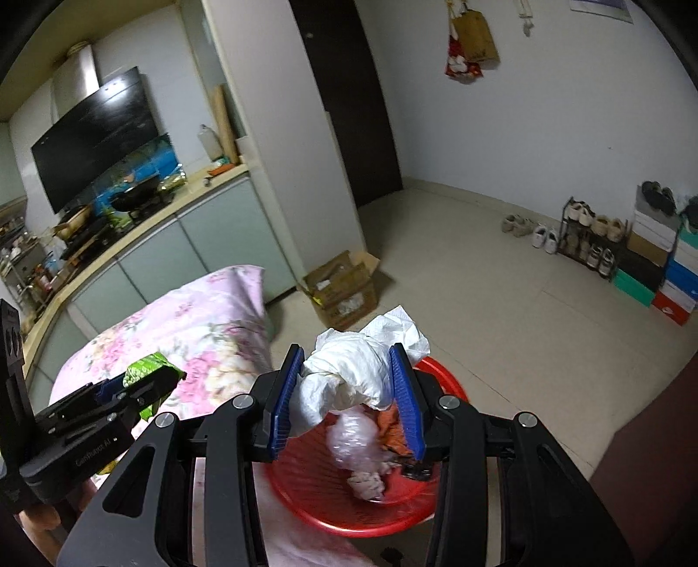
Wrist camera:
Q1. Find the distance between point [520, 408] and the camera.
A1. It's roughly 715 mm from the lens.

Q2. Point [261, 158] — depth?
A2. The camera is 860 mm from point [261, 158].

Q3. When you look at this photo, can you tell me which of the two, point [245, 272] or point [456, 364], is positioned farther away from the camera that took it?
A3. My answer is point [456, 364].

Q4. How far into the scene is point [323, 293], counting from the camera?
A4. The camera is 1107 mm from point [323, 293].

